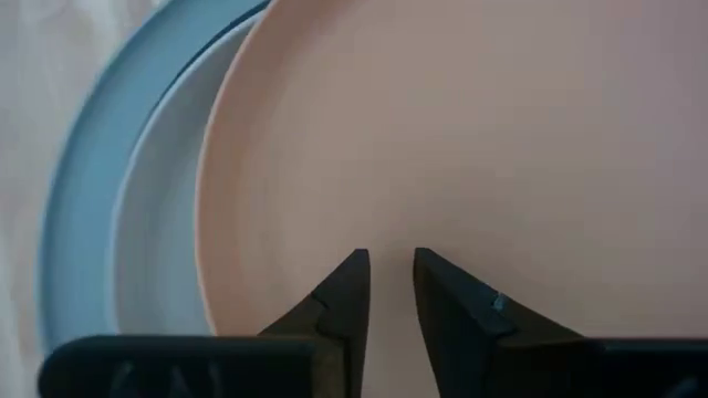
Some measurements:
Which is closer to where the photo was taken from, point (13, 253) or point (670, 153)?
Options: point (13, 253) | point (670, 153)
point (670, 153)
Distance from camera: which is greater, point (72, 317) or point (618, 116)?
Options: point (72, 317) | point (618, 116)
point (72, 317)
If you measured from the camera, would point (526, 165) or point (102, 168) be closer?
Options: point (102, 168) | point (526, 165)
point (526, 165)
Could you estimate how far point (176, 231) is from the camera?
Options: 16.5 cm | 9.0 cm
16.5 cm
Estimate the true distance between point (618, 116) and point (526, 165).
Options: 1.9 cm | 3.4 cm
3.4 cm
